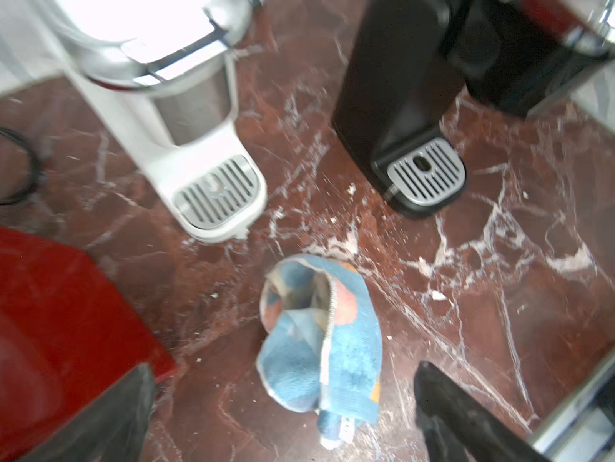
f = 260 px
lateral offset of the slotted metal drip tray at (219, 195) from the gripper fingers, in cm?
The arm's lateral step to align the jaws with the slotted metal drip tray at (219, 195) is 7.7 cm to the left.

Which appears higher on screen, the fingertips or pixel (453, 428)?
The fingertips are higher in the 2D image.

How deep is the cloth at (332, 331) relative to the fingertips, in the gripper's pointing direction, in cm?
For the fingertips to be even with the cloth at (332, 331), the arm must advance 8.4 cm.

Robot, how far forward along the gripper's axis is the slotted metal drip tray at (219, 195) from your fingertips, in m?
In the pointing direction, the distance still to close between the jaws and the slotted metal drip tray at (219, 195) is 0.238 m.

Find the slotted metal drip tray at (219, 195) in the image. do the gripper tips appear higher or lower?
In the image, the gripper tips appear lower than the slotted metal drip tray at (219, 195).

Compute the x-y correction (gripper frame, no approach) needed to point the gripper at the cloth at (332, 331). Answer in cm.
The alignment correction needed for the cloth at (332, 331) in the gripper's own frame is 3.8 cm to the right and 6.9 cm down.

